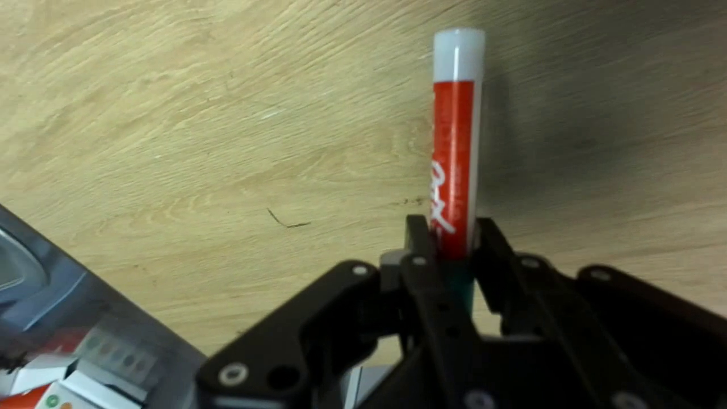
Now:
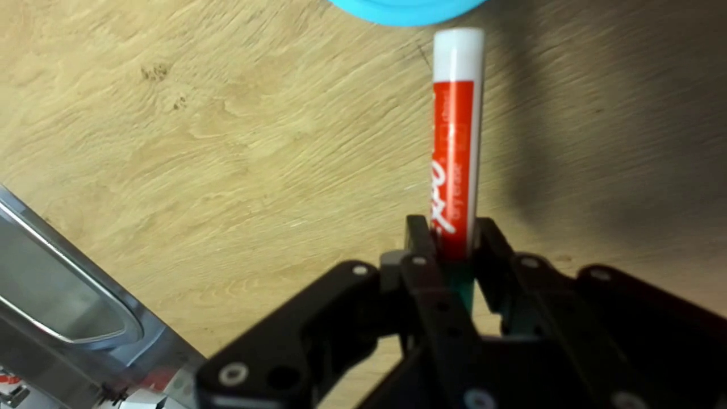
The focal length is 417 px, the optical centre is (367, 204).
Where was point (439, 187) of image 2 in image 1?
moved
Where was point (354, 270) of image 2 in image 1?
on the gripper
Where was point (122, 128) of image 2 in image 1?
out of view
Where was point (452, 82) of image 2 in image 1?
moved
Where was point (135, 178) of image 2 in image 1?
[38, 51]
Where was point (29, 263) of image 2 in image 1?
out of view
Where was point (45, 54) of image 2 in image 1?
out of view
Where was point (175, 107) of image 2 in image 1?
out of view
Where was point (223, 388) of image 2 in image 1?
on the gripper
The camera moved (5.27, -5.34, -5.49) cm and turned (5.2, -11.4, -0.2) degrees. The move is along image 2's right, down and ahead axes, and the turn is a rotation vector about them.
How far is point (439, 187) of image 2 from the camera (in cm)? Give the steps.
In image 1: it moved, so can't triangulate
Depth ≈ 14.8 cm
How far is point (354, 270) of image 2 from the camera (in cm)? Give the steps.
In image 1: it moves with the camera, so can't triangulate
Depth ≈ 11.9 cm
